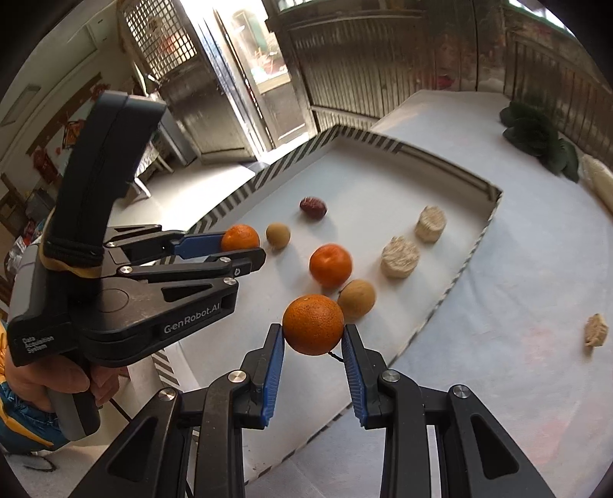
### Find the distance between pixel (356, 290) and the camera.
16.3 cm

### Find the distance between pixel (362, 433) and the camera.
13.3 cm

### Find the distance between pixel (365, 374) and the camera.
7.9 cm

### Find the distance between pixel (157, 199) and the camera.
204.5 cm

